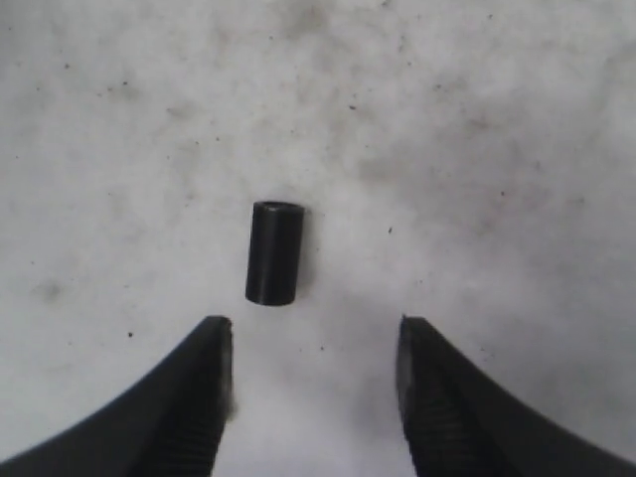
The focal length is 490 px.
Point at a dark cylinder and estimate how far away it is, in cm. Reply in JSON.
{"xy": [276, 221], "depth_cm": 16.4}
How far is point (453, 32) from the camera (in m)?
0.16
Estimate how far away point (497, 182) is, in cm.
16.9
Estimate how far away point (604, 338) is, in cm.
17.2
